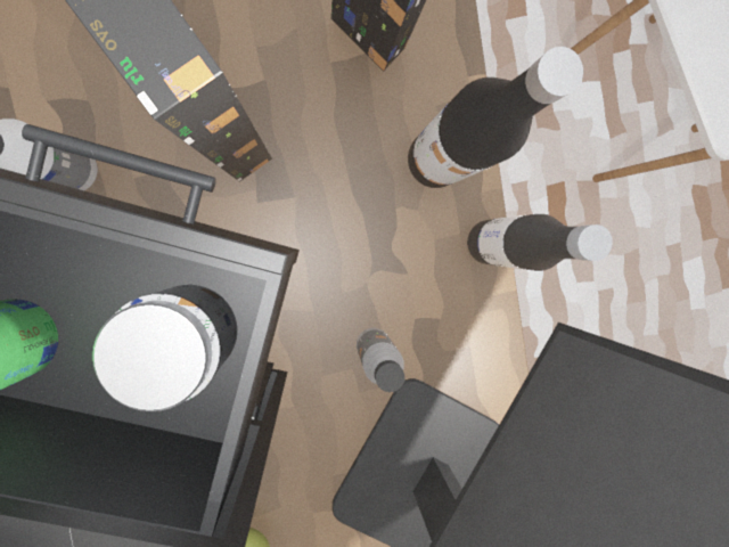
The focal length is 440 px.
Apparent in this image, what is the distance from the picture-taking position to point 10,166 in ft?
1.36

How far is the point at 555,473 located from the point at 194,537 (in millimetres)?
284

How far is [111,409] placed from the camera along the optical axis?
0.38 metres

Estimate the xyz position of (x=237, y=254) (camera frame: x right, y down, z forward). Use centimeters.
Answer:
(-7.0, -1.0, 24.0)

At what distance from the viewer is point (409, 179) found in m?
0.57

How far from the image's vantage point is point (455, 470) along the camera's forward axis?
0.60 metres

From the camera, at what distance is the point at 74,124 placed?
0.53 m

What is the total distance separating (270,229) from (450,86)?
0.981 feet

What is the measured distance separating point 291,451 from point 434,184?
0.40m

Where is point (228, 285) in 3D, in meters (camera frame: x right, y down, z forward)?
(-0.119, 0.010, 0.385)

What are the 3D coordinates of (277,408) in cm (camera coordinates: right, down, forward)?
(-8.9, 13.8, 45.0)

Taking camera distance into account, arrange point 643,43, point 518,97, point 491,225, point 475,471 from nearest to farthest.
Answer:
1. point 518,97
2. point 475,471
3. point 491,225
4. point 643,43

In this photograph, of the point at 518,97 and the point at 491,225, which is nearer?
the point at 518,97

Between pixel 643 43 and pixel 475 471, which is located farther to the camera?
pixel 643 43

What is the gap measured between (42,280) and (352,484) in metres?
0.43

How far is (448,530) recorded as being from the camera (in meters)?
0.46

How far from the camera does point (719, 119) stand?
97.5cm

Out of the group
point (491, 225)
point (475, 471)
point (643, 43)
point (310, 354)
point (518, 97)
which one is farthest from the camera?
point (643, 43)

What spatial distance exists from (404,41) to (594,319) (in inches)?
49.93

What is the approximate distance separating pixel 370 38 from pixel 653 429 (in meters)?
0.48

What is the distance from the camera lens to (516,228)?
451mm

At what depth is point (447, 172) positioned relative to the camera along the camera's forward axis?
47.1 cm
